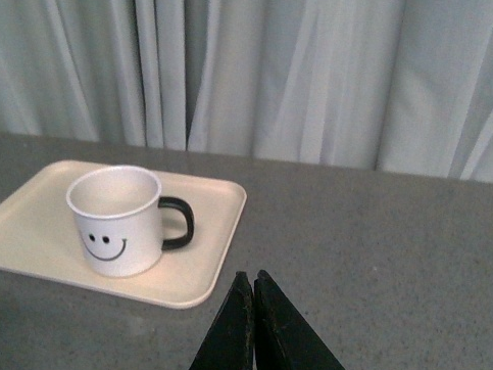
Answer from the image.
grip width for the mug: 0.11 m
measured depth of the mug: 0.47 m
